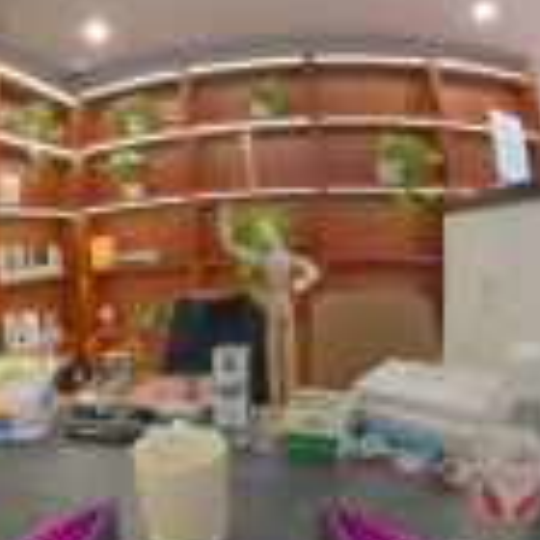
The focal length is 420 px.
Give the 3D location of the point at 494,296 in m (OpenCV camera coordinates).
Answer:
(0.600, 0.045, 1.008)

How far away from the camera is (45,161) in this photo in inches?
87.97

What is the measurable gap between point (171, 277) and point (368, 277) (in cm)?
126.2

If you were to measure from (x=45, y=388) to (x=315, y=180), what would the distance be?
2128 mm

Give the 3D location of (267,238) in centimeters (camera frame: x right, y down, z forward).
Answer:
(-0.3, -4.6, 61.3)

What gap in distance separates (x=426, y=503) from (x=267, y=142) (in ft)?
7.873

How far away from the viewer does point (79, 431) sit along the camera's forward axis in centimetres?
59.0

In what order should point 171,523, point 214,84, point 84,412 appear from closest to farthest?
1. point 171,523
2. point 84,412
3. point 214,84

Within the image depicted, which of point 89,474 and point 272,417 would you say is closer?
point 89,474

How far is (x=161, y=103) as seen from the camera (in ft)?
8.600

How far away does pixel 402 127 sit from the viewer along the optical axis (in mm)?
2438

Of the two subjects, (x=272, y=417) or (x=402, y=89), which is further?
(x=402, y=89)

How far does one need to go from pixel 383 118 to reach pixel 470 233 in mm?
1421

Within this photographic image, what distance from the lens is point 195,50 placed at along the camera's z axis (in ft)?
8.028

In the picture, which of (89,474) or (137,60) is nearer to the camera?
(89,474)

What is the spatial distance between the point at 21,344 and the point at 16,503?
2.050m

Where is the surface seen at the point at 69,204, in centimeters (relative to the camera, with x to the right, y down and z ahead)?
(-134.7, -49.2, 265.8)

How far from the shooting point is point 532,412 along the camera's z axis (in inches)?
9.13

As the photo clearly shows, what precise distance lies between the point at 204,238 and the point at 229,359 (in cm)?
206.0

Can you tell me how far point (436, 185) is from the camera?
238.8cm

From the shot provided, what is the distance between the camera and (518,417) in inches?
9.27

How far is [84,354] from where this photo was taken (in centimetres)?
274.9

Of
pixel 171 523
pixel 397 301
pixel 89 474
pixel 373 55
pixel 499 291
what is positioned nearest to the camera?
pixel 171 523
